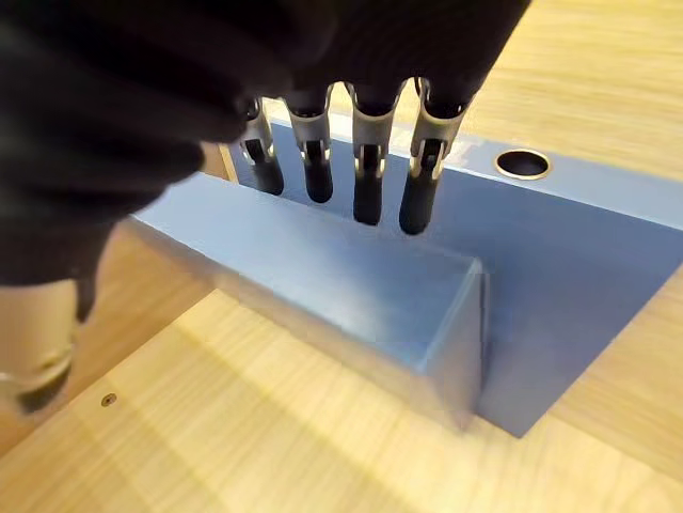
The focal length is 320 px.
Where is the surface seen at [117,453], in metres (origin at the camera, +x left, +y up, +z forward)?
(0.205, -0.178, 0.311)

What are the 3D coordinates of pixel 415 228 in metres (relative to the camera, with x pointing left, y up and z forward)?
(-0.042, 0.020, 0.157)

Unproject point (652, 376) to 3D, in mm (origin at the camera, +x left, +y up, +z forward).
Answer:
(-229, -76, 224)

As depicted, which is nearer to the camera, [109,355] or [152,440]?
[152,440]

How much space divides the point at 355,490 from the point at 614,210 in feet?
0.90

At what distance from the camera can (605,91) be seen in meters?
0.15

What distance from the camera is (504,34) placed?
61 millimetres

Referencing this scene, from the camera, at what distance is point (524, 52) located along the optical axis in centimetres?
16.0

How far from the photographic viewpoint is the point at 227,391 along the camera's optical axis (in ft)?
1.14

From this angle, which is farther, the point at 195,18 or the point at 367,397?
the point at 367,397

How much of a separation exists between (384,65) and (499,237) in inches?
5.30

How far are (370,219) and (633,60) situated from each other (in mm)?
136

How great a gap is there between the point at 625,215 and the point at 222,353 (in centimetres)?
37.5

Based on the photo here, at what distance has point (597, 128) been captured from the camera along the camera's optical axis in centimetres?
16.1

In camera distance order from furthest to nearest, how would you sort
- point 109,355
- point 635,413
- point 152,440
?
point 109,355 → point 152,440 → point 635,413

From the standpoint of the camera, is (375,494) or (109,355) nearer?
(375,494)

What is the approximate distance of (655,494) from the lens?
0.784 feet

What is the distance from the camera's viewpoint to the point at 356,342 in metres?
0.12

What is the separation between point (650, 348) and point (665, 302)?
0.04 meters

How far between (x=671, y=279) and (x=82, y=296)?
0.28 m

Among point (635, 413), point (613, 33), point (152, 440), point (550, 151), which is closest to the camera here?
point (613, 33)

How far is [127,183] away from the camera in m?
0.05

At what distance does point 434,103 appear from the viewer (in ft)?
0.28
